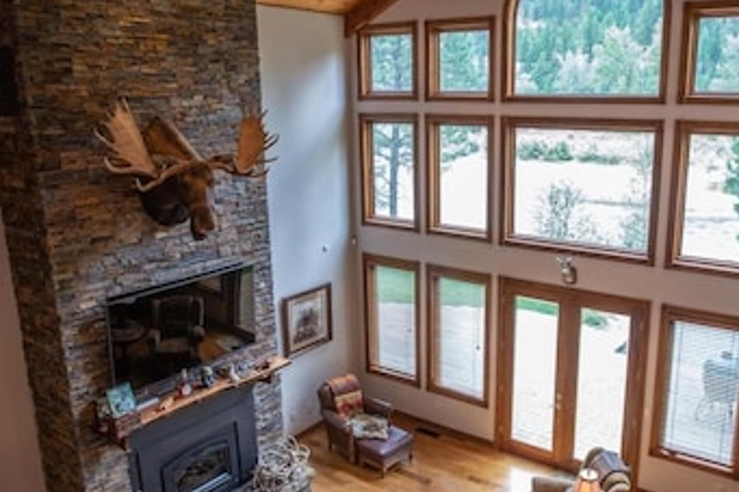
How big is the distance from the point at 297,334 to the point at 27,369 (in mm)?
3108

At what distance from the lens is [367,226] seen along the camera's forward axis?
8.92m

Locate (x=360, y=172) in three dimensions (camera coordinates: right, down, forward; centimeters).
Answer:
(-7, -99, 883)

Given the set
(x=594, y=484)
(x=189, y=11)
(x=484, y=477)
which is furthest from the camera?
(x=484, y=477)

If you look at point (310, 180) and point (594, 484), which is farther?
point (310, 180)

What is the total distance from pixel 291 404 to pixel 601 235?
4553mm

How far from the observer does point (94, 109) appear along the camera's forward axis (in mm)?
5621

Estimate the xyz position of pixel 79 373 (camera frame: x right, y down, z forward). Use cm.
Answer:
(-236, 107, 583)

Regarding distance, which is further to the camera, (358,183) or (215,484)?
(358,183)

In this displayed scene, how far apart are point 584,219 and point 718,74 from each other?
2034 mm

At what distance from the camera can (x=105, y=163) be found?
5.59 meters

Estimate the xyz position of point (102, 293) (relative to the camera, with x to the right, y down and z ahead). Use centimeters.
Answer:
(-219, 40, 585)

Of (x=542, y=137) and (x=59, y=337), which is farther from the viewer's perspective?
(x=542, y=137)

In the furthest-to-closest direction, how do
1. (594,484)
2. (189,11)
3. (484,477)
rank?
(484,477) > (189,11) > (594,484)

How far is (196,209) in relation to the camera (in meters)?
5.62

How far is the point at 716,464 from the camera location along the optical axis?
20.9 ft

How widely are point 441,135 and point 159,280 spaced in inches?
146

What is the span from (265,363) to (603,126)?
4413 millimetres

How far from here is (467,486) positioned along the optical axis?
743cm

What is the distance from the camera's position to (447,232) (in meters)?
8.11

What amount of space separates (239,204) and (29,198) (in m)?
1.87

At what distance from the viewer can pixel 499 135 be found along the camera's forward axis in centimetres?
737

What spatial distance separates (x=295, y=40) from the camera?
7.93 metres
